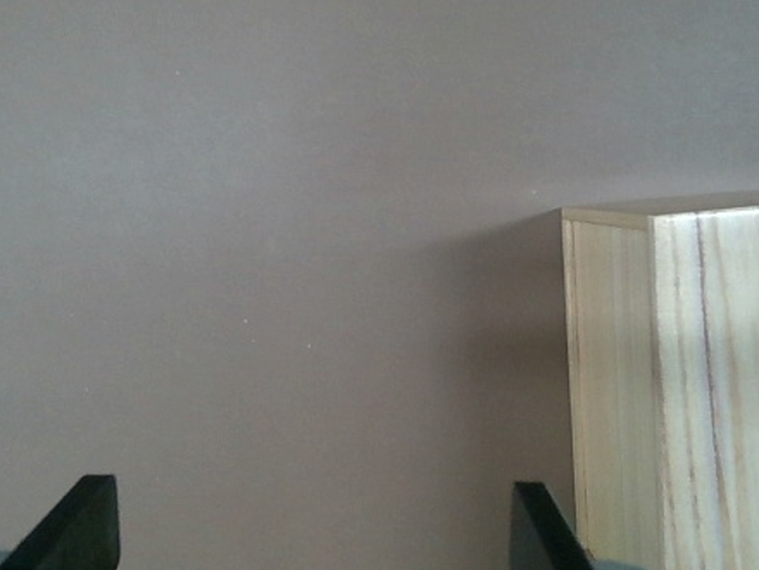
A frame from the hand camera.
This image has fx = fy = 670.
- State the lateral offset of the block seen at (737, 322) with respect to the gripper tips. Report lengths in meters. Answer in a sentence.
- In the left-right direction, the block seen at (737, 322) is displaced from the claw by 0.255 meters to the right.
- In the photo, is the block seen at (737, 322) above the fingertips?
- Yes.
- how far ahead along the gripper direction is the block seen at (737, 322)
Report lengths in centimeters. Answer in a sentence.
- Counting only the direction the gripper points, the block seen at (737, 322) is ahead of the jaw tips by 26.6 centimeters.
